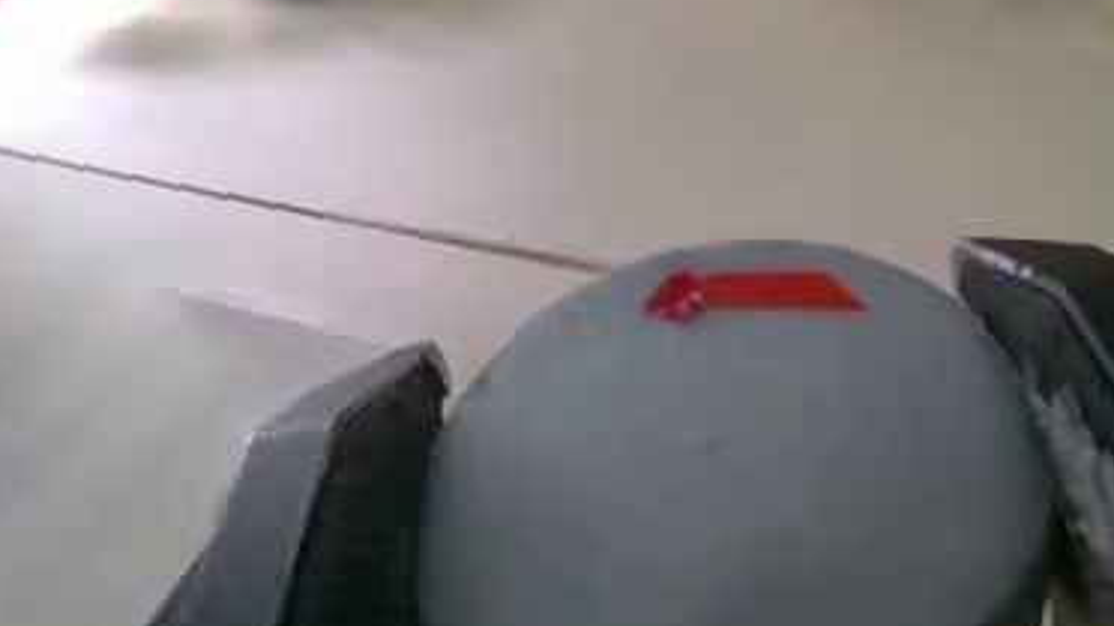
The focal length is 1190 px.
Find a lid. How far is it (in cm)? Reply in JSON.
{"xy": [735, 525], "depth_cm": 7.8}
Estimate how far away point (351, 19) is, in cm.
47.2
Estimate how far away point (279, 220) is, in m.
0.361
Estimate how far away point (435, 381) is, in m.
0.099
